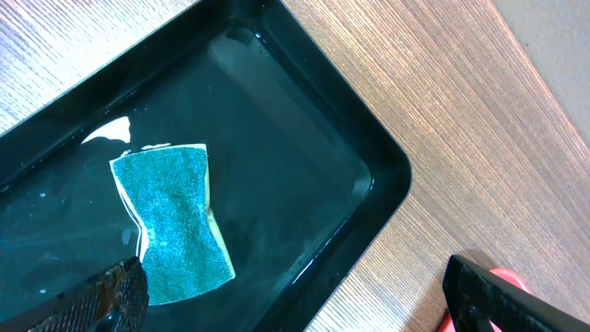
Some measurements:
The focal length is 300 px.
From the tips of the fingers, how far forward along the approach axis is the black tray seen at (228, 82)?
The black tray seen at (228, 82): 15.3 cm.
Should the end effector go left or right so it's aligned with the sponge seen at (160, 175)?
Left for the sponge seen at (160, 175).
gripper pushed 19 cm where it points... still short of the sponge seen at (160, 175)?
No
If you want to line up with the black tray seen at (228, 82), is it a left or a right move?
Left!
